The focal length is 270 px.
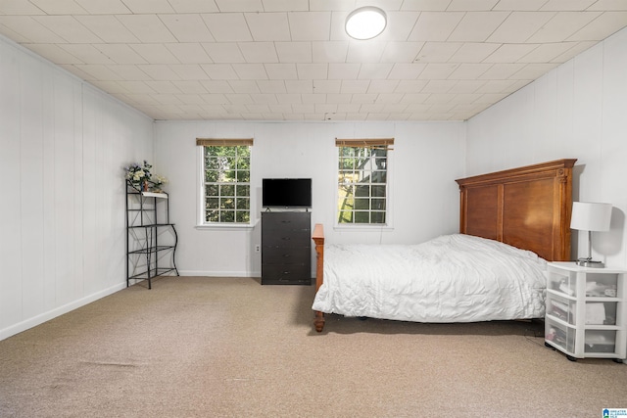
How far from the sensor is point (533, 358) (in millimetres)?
2053

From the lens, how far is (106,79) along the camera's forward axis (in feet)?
9.77

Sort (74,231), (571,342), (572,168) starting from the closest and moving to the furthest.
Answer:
1. (571,342)
2. (572,168)
3. (74,231)

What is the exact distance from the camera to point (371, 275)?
2.44 metres

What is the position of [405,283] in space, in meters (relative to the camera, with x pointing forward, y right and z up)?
(2.39, 0.82, -0.67)

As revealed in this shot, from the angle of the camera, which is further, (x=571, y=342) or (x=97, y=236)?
(x=97, y=236)

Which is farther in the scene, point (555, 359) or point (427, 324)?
point (427, 324)

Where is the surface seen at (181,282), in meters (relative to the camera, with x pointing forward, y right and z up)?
(4.02, -1.99, -1.11)

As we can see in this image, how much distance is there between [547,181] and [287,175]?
10.6 feet

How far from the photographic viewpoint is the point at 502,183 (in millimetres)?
3211

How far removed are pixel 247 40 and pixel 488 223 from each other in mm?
3470

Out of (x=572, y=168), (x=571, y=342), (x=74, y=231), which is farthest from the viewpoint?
(x=74, y=231)

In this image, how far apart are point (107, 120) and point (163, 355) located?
3040mm

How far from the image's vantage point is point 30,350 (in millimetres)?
2086

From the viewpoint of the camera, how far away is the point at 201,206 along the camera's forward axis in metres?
4.43

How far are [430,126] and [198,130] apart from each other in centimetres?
378

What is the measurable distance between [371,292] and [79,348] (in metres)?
2.46

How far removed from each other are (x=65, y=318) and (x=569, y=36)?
5262mm

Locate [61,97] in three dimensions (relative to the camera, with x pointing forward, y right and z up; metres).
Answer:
(2.78, -2.64, 1.17)

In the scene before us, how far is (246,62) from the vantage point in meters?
2.56

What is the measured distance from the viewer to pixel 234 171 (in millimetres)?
4520

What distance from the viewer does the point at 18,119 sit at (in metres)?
2.36
